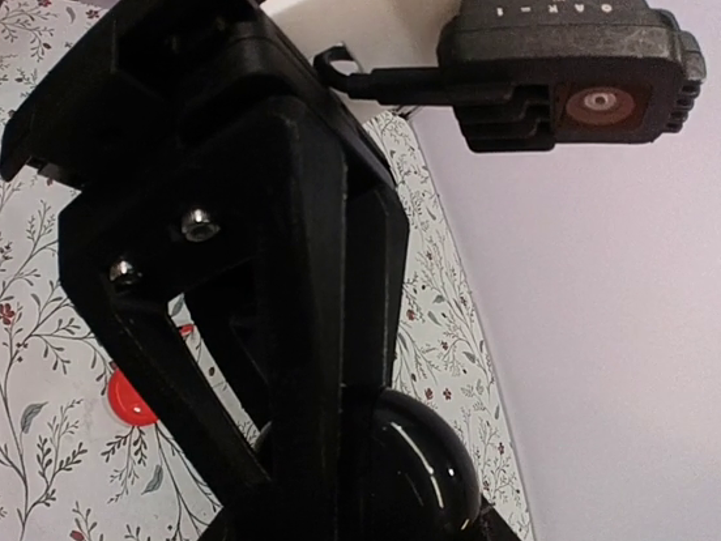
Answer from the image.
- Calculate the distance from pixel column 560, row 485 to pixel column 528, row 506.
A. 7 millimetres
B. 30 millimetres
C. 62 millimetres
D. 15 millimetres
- C. 62 millimetres
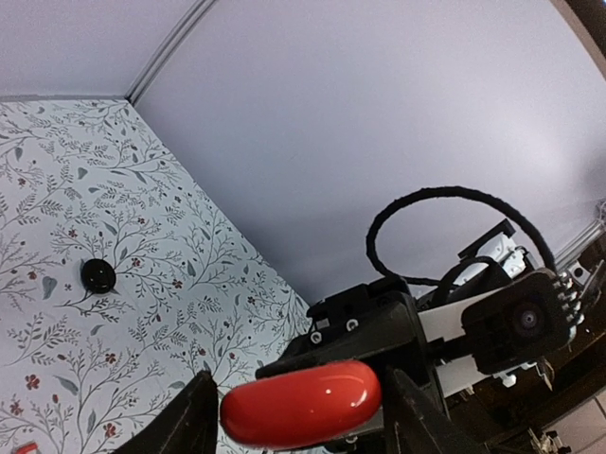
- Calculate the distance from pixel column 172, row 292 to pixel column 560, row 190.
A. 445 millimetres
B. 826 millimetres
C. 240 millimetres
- B. 826 millimetres
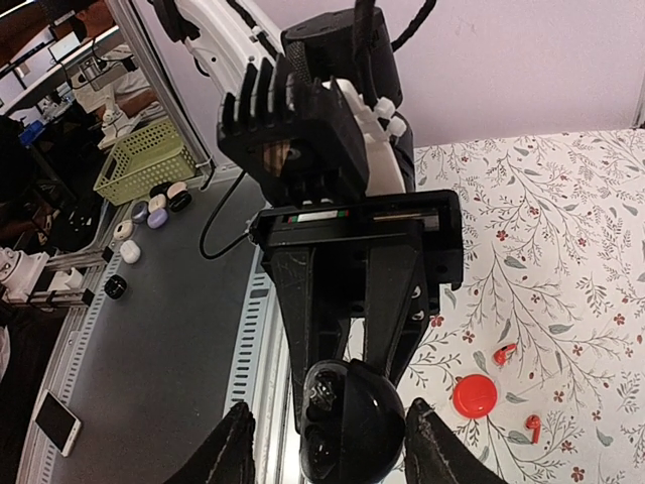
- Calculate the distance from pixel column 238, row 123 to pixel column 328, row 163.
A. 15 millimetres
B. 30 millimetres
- B. 30 millimetres
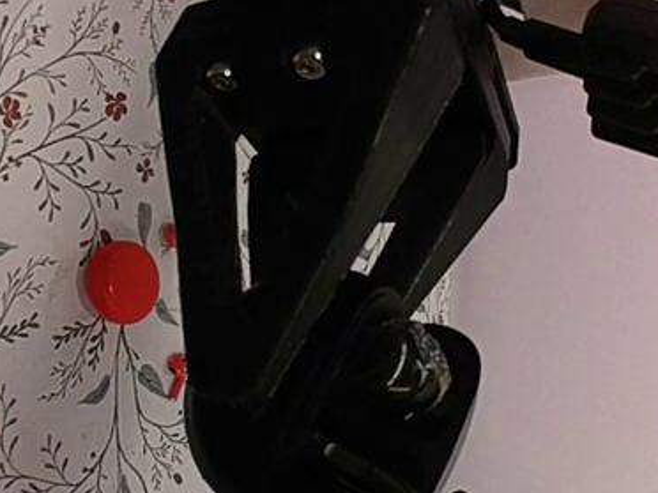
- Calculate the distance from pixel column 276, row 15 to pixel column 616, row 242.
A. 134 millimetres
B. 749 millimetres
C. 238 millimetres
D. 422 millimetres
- B. 749 millimetres
